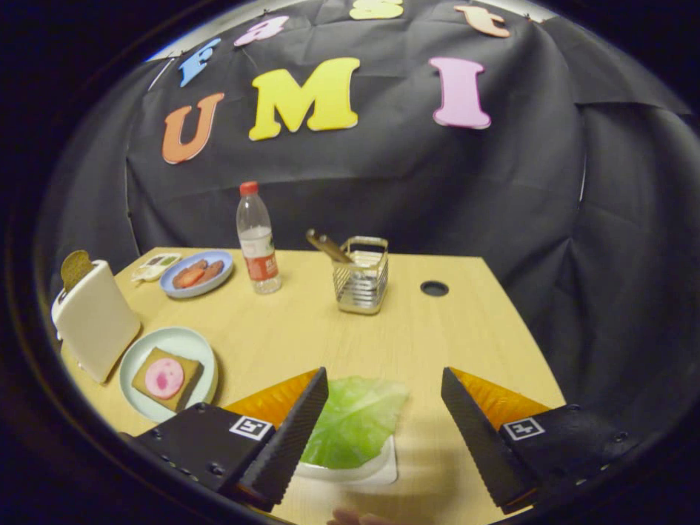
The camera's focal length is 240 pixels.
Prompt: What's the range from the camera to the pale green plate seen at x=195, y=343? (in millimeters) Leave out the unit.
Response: 285

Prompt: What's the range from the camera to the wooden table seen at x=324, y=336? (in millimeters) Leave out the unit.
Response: 339

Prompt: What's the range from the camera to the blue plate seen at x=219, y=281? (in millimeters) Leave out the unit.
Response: 472

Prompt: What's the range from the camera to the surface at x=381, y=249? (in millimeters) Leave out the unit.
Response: 724

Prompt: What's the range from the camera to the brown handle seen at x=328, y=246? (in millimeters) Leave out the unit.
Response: 300

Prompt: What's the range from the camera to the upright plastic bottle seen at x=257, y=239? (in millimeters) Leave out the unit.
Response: 398

